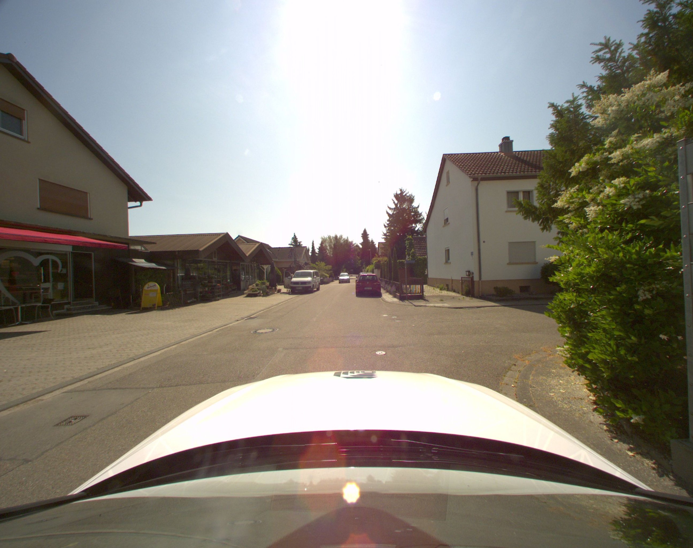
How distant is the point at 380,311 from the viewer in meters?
10.5

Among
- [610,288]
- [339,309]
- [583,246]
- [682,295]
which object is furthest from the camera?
[339,309]

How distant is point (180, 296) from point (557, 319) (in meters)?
18.1

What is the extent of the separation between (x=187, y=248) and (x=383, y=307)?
43.5ft

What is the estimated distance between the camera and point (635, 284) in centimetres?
220

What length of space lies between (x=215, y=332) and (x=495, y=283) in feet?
44.5

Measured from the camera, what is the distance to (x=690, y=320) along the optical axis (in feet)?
5.80

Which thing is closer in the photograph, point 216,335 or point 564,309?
point 564,309

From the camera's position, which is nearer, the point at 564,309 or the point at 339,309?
the point at 564,309

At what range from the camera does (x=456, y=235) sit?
16567 millimetres

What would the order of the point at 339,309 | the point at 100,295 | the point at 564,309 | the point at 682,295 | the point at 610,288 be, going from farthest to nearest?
the point at 100,295
the point at 339,309
the point at 564,309
the point at 610,288
the point at 682,295

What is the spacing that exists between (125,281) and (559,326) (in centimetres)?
1871

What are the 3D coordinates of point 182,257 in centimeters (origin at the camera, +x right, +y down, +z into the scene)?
(-1026, -88, 1575)

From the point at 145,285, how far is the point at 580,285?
53.2 feet

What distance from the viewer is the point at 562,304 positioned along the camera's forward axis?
9.90 ft

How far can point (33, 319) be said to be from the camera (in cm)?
1030

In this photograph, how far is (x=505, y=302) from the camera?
11.9m

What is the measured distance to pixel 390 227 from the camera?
57.4 m

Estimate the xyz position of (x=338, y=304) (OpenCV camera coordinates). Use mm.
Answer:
(-645, 1571, 13060)

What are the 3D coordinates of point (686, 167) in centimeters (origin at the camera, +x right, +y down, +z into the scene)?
(228, -70, 176)

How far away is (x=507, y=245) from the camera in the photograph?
1407 centimetres

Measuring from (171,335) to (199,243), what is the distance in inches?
465

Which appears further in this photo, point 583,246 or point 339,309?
point 339,309
